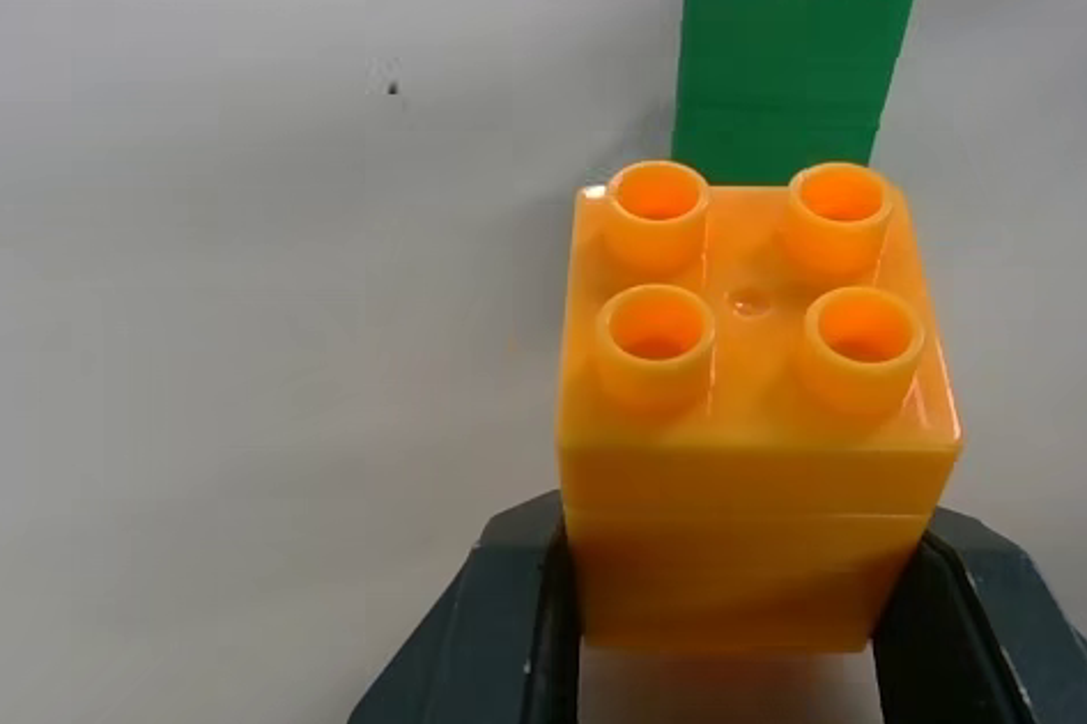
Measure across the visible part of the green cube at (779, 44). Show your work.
Actual span ≈ 3.0 cm
Opposite edges: (682, 36), (899, 54)
Apparent span = √((899 - 682)² + (54 - 36)²) = 218 px
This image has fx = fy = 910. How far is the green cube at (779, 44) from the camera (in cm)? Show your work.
Distance from the camera = focal length × actual span / apparent span = 910 × 3.0 / 218 = 12.5 cm
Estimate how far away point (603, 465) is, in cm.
7.4
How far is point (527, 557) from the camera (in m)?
0.08
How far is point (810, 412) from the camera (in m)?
0.07
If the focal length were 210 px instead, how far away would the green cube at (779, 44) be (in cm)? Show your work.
Distance from the camera = focal length × actual span / apparent span = 210 × 3.0 / 218 = 2.9 cm
